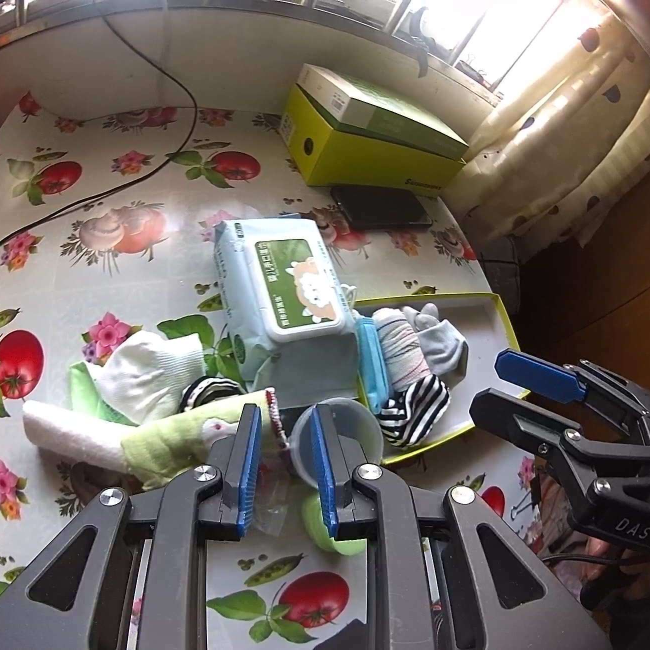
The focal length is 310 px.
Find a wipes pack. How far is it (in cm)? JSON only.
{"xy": [289, 314], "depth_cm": 22.5}
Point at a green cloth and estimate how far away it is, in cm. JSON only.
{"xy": [86, 400], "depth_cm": 21.5}
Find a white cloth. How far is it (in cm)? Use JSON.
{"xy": [144, 378], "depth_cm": 21.2}
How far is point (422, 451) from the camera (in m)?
0.248
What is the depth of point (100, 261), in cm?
26.8
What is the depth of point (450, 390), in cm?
30.0
